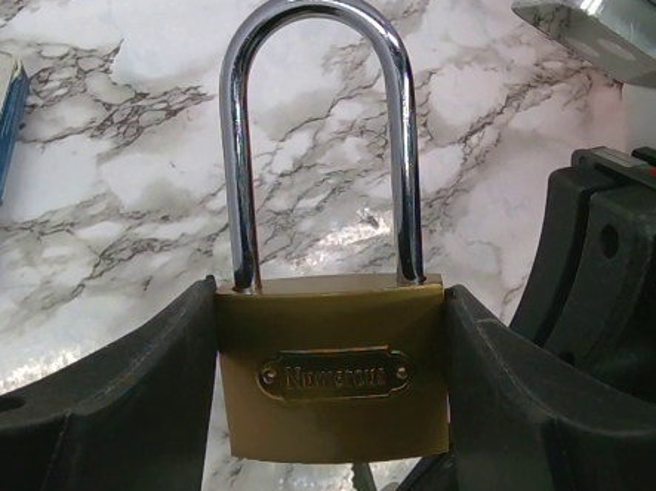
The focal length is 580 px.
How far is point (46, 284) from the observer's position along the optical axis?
0.946 ft

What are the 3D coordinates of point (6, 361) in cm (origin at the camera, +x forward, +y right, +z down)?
(27.6, -14.8, 5.4)

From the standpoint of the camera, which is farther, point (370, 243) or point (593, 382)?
point (370, 243)

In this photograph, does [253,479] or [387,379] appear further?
[253,479]

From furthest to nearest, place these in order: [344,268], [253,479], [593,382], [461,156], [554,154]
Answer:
[554,154] → [461,156] → [344,268] → [253,479] → [593,382]

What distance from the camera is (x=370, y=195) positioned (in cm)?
35.2

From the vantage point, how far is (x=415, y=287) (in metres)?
0.136

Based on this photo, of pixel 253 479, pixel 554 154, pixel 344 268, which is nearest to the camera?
pixel 253 479

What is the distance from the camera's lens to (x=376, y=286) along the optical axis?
13.9 cm

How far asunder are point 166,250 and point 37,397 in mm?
232

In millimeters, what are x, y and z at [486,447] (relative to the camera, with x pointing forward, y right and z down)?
(96, 26, 33)

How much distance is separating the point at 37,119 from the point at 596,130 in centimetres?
37.0

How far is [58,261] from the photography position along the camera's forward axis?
292 millimetres

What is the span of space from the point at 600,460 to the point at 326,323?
91mm

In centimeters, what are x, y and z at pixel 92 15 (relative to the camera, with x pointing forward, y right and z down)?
(32.5, -13.1, -12.9)

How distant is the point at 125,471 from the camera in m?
0.085

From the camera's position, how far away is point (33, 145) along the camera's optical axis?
301 millimetres

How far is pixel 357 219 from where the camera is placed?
346 mm

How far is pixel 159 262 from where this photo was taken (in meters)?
0.306

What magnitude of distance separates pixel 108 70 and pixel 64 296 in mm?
126

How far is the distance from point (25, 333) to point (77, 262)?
0.040 m

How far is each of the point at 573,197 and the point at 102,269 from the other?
9.28 inches

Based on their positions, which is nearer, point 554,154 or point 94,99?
point 94,99
